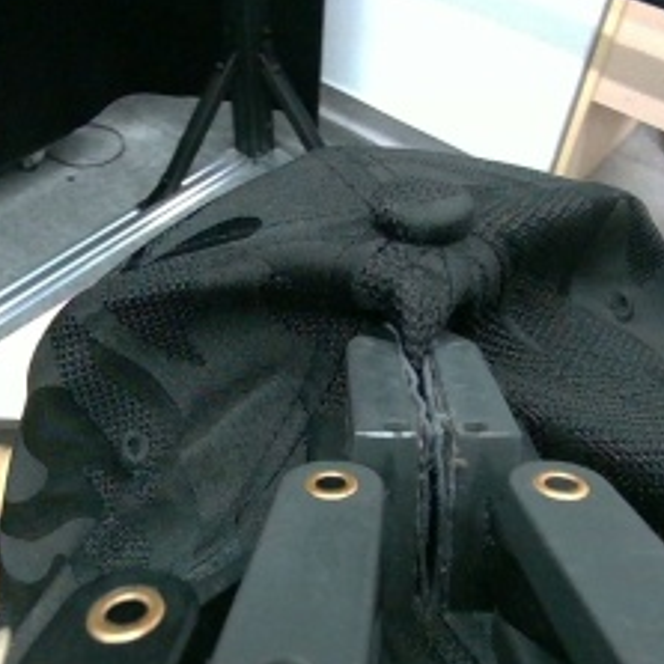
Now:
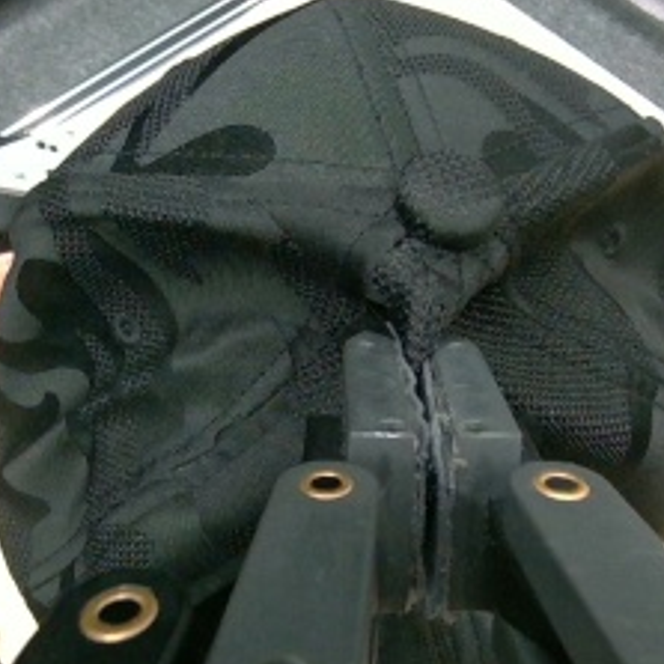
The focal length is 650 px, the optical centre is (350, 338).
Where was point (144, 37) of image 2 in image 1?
[49, 253]
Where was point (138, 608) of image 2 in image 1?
on the gripper
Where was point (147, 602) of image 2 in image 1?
on the gripper
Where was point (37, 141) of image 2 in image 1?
out of view
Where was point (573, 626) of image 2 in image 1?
on the gripper
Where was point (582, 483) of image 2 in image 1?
on the gripper
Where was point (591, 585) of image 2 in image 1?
on the gripper
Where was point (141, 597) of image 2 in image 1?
on the gripper
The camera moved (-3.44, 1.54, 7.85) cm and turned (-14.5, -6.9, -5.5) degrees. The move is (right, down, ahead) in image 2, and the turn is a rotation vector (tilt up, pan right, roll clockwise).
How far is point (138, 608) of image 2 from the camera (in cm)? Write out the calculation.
Match in image 1: it moves with the camera, so can't triangulate
Depth by eye: about 6.0 cm
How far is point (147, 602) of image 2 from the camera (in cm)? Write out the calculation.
Match in image 1: it moves with the camera, so can't triangulate
Depth by eye: about 5.8 cm
